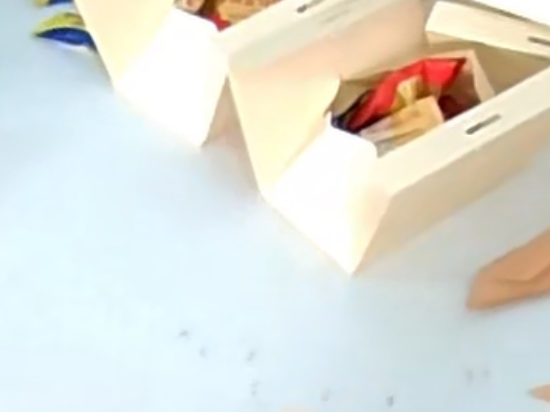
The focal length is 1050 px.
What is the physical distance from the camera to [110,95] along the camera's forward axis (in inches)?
23.90

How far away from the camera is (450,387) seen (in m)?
0.45

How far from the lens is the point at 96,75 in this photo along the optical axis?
2.038 feet

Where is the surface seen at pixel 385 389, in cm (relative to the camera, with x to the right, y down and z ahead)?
(4.8, 8.0, 45.4)

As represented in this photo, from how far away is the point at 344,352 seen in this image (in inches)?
18.55

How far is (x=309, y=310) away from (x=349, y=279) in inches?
1.00

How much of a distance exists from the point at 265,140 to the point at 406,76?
0.256 ft

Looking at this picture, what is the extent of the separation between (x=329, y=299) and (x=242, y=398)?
0.218 feet

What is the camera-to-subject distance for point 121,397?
45.7 centimetres

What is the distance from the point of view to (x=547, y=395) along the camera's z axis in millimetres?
444

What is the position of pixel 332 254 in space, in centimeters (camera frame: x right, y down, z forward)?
(2.8, 2.3, 50.5)

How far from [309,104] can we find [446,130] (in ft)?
0.31

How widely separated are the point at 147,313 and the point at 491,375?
0.16 m

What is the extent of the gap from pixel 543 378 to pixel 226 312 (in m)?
0.15

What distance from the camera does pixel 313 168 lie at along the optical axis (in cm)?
50.5

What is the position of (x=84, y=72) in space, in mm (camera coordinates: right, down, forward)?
(-106, -75, 622)

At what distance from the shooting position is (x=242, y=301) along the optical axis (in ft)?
1.62

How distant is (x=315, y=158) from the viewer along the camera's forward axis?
1.655 feet
